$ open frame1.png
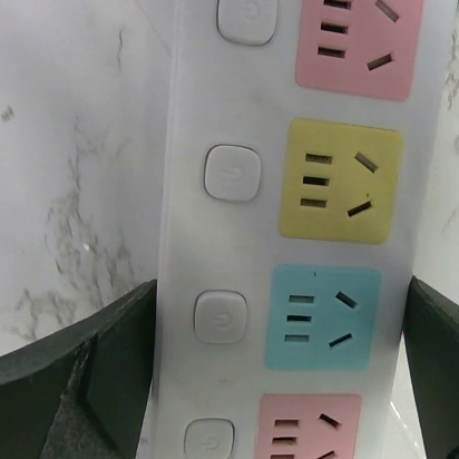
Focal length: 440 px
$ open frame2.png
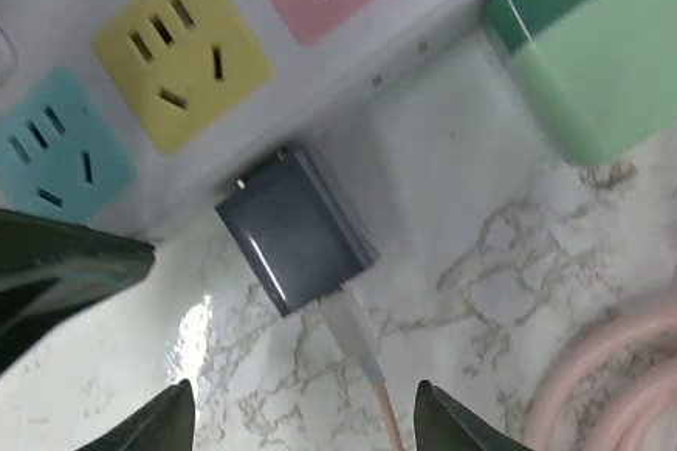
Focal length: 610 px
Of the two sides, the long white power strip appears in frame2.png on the left.
